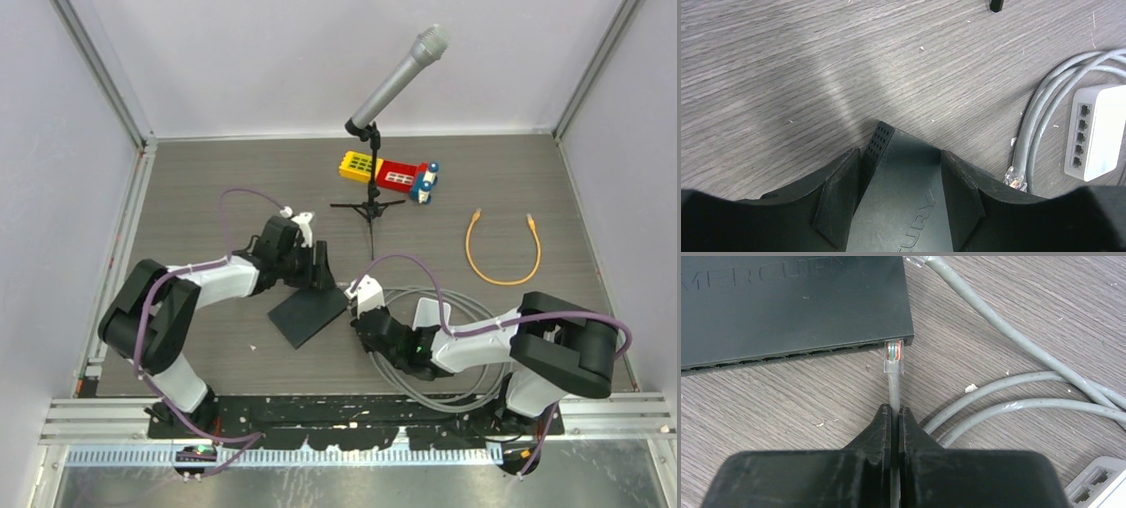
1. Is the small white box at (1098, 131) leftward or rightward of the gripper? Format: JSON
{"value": "right"}
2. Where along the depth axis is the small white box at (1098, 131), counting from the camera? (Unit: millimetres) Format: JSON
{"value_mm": 240}
